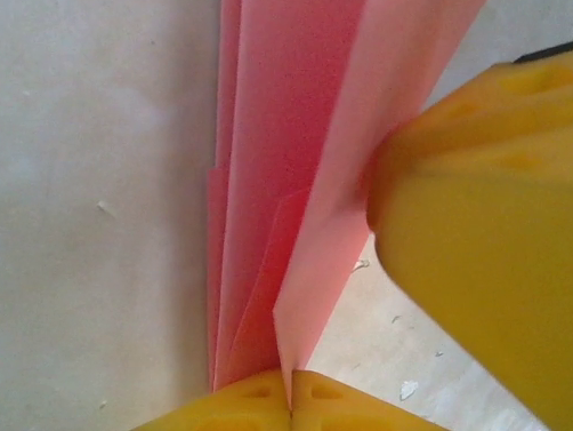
Can you tell how much farther the camera is from the spot at <495, 1> than from the spot at <136, 102>? Use millimetres. A rough figure will do.

46 mm

How far does the spot at <260, 17> lie from the point of view of this shot? Use millimetres. A rough figure will do.

71 mm

distance from the spot at <170, 408> to the spot at <495, 1>? Use millimetres. A rough figure will do.

117 mm

Is the spot at <170, 408> nearer than 40 mm to the camera or not? (Y/N)

N

How far is the spot at <127, 80> from me, looking through this camera? Use millimetres. A rough figure will do.

62 mm

